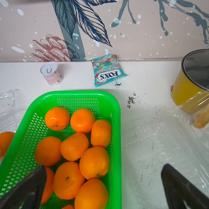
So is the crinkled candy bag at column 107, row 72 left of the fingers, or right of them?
Right.
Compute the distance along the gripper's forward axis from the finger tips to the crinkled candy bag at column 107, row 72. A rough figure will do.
Around 43 centimeters.
